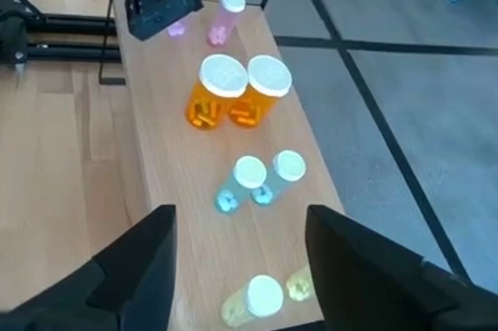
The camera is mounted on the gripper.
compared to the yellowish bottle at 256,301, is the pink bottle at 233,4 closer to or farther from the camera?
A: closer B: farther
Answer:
B
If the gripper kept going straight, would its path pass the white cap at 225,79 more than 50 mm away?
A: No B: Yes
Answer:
A
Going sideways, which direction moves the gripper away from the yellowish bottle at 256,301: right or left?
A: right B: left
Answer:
B
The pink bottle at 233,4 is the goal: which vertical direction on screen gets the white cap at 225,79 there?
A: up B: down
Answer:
A
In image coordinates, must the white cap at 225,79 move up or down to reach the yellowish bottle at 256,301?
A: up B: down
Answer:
B
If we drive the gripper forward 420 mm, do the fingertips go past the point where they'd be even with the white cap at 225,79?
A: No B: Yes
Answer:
B
